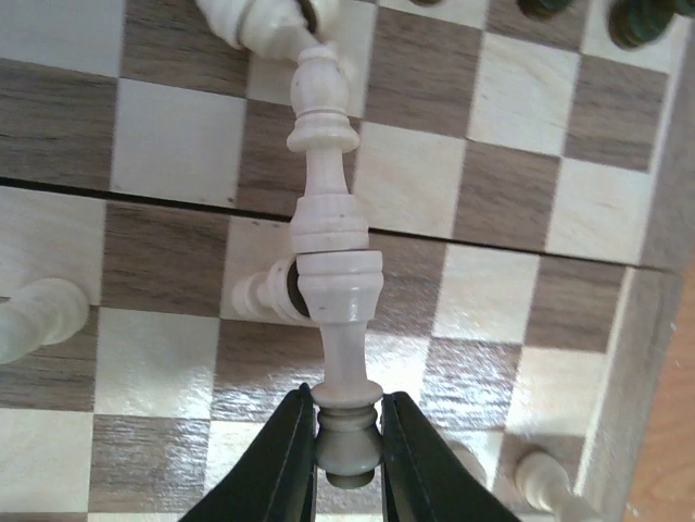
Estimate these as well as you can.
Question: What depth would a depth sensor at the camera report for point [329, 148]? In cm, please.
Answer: 8.5 centimetres

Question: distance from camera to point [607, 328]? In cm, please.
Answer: 13.6 centimetres

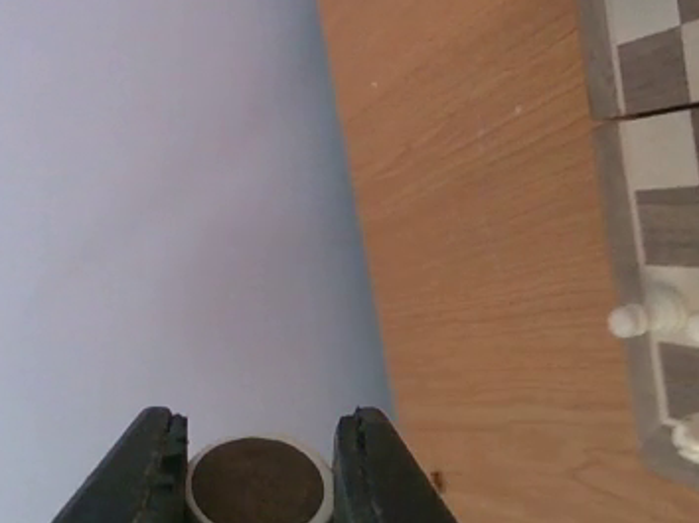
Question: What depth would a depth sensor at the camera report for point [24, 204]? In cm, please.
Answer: 57.2 centimetres

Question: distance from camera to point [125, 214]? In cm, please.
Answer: 60.0 centimetres

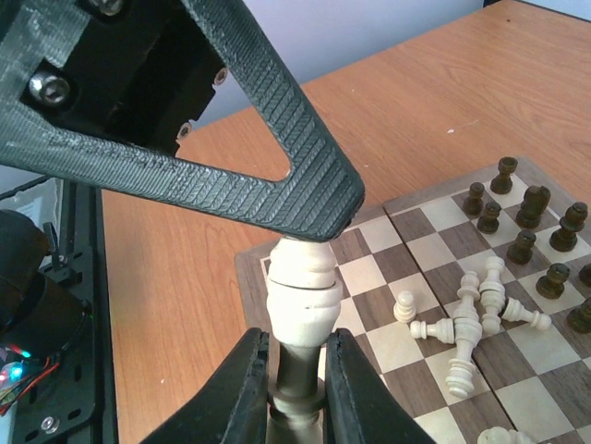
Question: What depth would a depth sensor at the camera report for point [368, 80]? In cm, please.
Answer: 52.2 centimetres

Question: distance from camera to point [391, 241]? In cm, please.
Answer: 30.5 centimetres

